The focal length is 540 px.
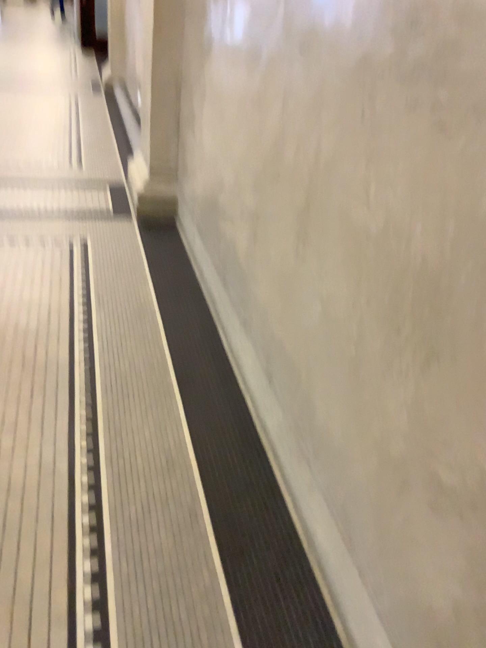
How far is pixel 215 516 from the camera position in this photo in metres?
1.70

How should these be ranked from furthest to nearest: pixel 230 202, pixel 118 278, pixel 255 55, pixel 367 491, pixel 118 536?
pixel 118 278 > pixel 230 202 > pixel 255 55 > pixel 118 536 > pixel 367 491

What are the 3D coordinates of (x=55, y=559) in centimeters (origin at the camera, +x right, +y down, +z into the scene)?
(-53, 67, 151)

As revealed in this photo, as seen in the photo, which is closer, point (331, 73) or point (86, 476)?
point (331, 73)

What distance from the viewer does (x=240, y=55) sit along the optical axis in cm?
208

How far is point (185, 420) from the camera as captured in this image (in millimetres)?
2055

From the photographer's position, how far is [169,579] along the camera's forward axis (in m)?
1.50

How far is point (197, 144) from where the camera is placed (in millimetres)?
2900

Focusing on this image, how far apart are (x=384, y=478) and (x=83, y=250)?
8.29ft

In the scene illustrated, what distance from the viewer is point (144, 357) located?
2.37 meters

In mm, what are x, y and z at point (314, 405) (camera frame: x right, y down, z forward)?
(200, 238, 1540)

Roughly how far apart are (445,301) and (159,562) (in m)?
1.11

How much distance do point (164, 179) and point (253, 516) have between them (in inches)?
98.4

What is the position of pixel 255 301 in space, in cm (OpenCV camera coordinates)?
(4, -8, 202)

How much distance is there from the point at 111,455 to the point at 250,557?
1.96 feet

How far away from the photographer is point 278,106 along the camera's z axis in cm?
171

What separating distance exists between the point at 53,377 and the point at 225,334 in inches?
30.3

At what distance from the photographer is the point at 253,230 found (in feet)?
6.61

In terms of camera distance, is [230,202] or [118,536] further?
[230,202]

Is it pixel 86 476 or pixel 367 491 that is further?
pixel 86 476

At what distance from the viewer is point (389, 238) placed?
44.2 inches

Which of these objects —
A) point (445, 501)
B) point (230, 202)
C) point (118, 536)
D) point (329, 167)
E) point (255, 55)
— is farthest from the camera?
point (230, 202)

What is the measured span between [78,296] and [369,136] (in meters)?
1.95
